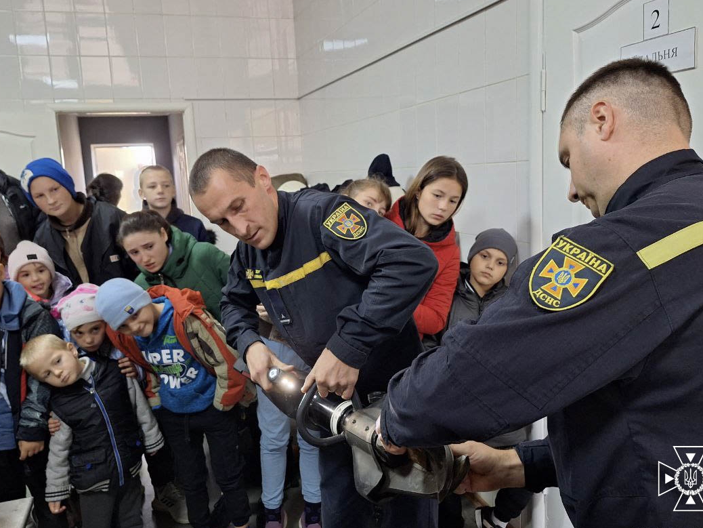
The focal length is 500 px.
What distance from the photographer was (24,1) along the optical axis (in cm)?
384

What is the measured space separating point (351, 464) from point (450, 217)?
1101 millimetres

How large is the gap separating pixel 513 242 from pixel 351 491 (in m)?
1.17

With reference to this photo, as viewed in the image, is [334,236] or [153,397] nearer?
[334,236]

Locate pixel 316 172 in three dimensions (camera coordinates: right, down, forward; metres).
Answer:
(-0.32, -0.83, 4.51)

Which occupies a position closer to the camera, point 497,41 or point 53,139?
point 497,41

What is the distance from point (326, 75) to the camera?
3.99 meters

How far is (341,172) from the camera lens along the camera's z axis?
3934 mm

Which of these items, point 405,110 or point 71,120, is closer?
point 405,110

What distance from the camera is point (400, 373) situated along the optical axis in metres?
0.87

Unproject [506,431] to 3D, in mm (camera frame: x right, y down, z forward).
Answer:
(219, 237, 724)

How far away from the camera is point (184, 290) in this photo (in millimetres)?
2188

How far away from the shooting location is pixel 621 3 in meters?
1.59

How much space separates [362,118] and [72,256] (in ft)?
6.56

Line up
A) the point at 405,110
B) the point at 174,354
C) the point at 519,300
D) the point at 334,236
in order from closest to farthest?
the point at 519,300, the point at 334,236, the point at 174,354, the point at 405,110

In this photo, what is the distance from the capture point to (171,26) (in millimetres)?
4246

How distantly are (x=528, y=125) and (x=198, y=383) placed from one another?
67.8 inches

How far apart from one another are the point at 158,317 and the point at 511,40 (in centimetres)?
184

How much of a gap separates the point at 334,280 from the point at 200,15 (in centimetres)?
388

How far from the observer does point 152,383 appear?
2.14 m

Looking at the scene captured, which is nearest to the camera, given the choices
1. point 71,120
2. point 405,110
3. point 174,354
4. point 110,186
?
point 174,354

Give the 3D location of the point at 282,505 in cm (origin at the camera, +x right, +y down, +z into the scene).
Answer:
(-34, 119, 249)

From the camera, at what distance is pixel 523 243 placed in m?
2.13
